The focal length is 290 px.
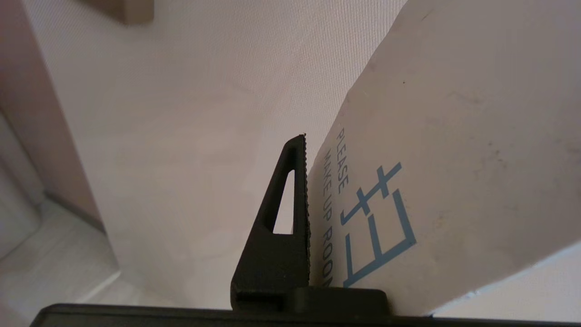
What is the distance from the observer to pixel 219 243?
0.389 meters

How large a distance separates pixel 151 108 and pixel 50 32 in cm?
8.7

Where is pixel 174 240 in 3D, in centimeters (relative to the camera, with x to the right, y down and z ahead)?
(-17.8, 11.7, 44.8)

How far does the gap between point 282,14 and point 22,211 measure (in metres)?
0.951

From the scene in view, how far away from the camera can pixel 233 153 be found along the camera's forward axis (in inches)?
9.33

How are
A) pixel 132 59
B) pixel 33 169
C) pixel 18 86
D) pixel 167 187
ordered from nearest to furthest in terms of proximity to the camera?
pixel 132 59, pixel 167 187, pixel 18 86, pixel 33 169

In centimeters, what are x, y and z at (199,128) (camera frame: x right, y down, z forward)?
(-7.2, -2.9, 23.1)

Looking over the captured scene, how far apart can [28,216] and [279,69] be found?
961mm

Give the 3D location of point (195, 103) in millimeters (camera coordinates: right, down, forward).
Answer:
(-69, -44, 211)

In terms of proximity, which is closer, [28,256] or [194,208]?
[194,208]

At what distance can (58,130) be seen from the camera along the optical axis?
0.557 meters

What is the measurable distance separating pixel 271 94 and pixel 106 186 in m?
0.337

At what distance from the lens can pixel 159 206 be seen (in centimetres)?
37.4

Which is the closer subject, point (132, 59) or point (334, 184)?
point (334, 184)

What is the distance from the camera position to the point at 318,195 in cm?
12.6

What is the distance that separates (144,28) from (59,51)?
0.334 ft

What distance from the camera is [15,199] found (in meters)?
0.712

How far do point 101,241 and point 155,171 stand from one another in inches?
29.23

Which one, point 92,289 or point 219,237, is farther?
point 92,289

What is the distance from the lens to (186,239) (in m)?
0.424

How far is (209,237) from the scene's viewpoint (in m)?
0.383

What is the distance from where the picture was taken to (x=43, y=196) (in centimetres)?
86.6

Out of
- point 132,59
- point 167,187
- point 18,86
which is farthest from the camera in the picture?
point 18,86
